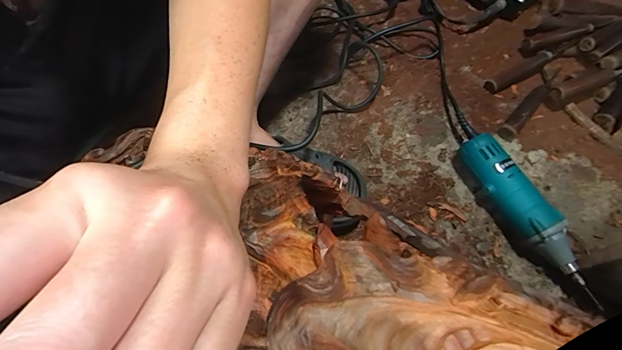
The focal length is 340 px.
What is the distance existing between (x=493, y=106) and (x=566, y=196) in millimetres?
166

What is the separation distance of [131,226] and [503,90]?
59.9cm

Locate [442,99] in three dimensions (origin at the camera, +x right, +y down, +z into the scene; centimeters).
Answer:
(20.8, -11.9, 53.8)

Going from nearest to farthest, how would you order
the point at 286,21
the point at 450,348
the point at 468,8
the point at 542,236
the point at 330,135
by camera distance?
the point at 450,348 < the point at 286,21 < the point at 542,236 < the point at 330,135 < the point at 468,8

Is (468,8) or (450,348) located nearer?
(450,348)

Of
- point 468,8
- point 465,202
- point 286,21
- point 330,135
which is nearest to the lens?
point 286,21

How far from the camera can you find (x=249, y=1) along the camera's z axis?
0.24 m

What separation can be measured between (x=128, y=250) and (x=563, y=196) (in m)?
0.55

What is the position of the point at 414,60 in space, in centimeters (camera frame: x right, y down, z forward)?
(17.5, -19.4, 57.5)

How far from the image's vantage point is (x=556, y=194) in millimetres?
469

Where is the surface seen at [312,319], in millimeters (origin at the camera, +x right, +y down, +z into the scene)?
(1, 69, 162)

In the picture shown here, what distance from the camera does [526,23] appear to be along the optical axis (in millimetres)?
594

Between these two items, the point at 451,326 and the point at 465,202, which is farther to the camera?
the point at 465,202

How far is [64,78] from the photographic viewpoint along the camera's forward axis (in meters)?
0.32

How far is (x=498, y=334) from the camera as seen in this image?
16.4 centimetres

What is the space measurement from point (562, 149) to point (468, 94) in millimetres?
155

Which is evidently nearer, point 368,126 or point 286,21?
point 286,21

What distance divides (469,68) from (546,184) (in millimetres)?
223

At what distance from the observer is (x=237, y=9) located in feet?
0.75

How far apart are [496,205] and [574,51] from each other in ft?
1.08

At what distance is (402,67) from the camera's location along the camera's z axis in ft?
1.87

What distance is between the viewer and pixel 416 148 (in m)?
0.50

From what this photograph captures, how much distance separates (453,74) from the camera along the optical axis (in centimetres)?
56.2
